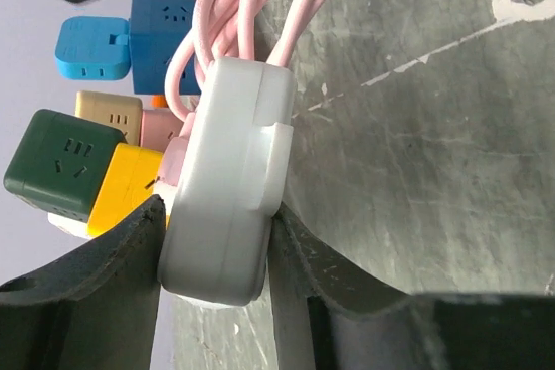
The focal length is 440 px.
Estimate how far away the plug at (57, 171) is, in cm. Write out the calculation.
Actual span ~ 5.9 cm
Edge pixels: (40, 208), (82, 119)
Span in pixels = sqrt((82 - 40)**2 + (208 - 119)**2) = 98 px
Distance from the camera = focal length * actual span / span in pixels = 440 * 5.9 / 98 = 26.5 cm
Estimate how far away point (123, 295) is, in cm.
8.9
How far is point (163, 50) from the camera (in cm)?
32.9
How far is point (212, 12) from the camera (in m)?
0.191
